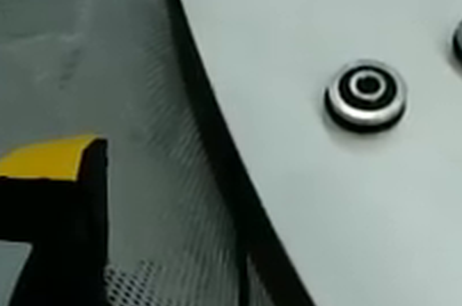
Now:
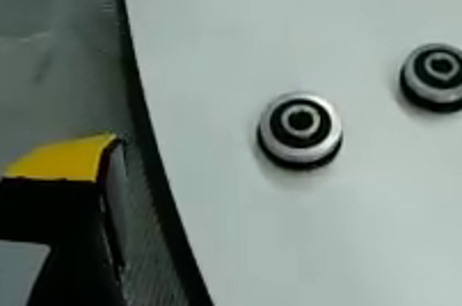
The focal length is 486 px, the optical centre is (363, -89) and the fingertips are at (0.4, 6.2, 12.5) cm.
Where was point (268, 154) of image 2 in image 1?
[337, 118]
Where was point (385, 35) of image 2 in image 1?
[433, 5]
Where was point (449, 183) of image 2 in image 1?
out of view
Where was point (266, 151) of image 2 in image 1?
[335, 116]
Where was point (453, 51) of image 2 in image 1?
out of view
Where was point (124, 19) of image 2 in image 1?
[176, 4]
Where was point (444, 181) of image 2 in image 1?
out of view
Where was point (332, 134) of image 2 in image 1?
[397, 98]
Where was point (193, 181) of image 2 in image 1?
[264, 150]
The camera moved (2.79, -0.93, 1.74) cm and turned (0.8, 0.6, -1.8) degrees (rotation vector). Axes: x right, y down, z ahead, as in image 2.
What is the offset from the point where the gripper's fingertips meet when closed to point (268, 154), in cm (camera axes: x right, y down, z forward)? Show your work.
In image 1: (337, 118)
Lens distortion: too large to triangulate
Estimated depth ~ 21.9 cm
Right of the camera ~ -4.7 cm
Down from the camera ~ 12.2 cm
Offset = (right, down, depth) - fingertips = (-4.7, 12.2, 21.9) - (0.4, 6.2, 12.5) = (-5.1, 6.0, 9.4) cm
Between the fingers? no
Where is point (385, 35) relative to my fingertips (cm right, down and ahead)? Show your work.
In image 1: (433, 5)
Lens distortion: small
Without the rotation = (433, 5) rotated by (-0.8, -0.6, 1.8) degrees = (425, 14)
Shift in x = 425 - 385 = 40 px
Pixels from centre = 425 - 363 = 62 px
Depth = (focal length * move right - pixels from centre * move ahead) / shift = (486 * 2.79 - 62 * 1.74) / 40 = (1355.94 - 107.88) / 40 = 1248.06 / 40 = 31.2 cm
Right of the camera ~ 1.5 cm
Down from the camera ~ 8.2 cm
Offset = (right, down, depth) - fingertips = (1.5, 8.2, 31.2) - (0.4, 6.2, 12.5) = (1.1, 2.0, 18.7) cm
Between the fingers? no
